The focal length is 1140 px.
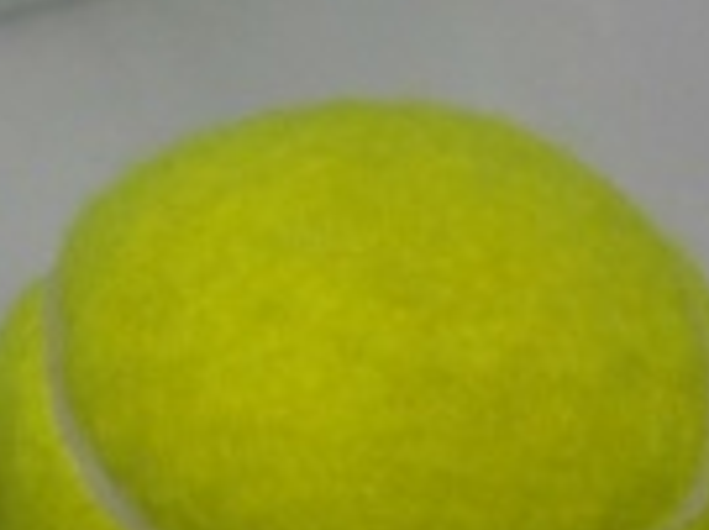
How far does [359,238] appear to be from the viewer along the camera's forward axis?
61mm

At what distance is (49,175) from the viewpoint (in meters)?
0.199

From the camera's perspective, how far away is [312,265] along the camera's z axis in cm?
6.1

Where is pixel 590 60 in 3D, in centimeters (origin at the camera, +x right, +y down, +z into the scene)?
(4.4, -3.8, 22.6)

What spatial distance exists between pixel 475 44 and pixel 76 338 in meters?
0.172

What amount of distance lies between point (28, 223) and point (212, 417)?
14.5 centimetres

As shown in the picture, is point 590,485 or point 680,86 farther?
point 680,86

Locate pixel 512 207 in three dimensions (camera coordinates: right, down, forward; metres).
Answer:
(0.008, -0.003, 0.064)

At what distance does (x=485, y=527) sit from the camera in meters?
0.055

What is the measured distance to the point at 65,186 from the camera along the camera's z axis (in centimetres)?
19.8

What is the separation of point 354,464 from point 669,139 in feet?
0.576

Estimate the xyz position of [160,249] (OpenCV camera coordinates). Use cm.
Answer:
(-1.1, -0.1, 6.4)

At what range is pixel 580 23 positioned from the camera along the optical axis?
0.230 meters

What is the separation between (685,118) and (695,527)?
17.0 cm

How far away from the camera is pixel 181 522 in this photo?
0.188 ft

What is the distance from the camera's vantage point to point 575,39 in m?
0.229

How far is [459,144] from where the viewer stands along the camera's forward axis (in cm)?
6.8

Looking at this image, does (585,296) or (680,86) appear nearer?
(585,296)

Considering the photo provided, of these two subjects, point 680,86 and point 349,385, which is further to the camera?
point 680,86

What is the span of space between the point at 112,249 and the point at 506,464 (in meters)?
0.026
